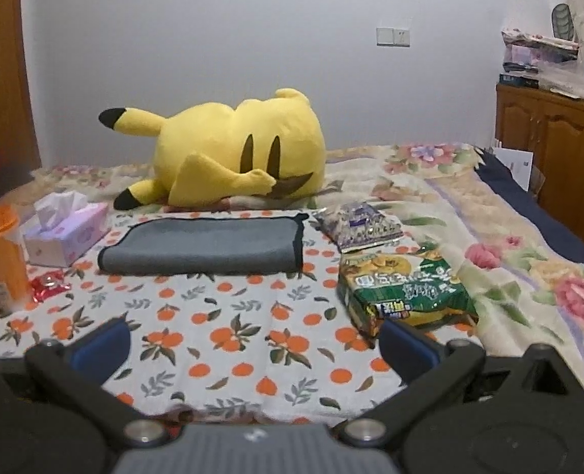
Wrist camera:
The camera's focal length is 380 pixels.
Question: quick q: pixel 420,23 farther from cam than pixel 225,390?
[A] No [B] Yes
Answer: B

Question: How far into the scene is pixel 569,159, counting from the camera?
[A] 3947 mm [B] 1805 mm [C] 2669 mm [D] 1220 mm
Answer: D

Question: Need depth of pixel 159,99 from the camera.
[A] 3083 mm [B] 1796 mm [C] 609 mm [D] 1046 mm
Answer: B

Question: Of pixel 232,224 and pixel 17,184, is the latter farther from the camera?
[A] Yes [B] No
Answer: A

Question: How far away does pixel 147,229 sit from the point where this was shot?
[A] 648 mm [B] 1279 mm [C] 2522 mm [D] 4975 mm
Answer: A

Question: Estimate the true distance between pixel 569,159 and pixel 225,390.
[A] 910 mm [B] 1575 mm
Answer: B

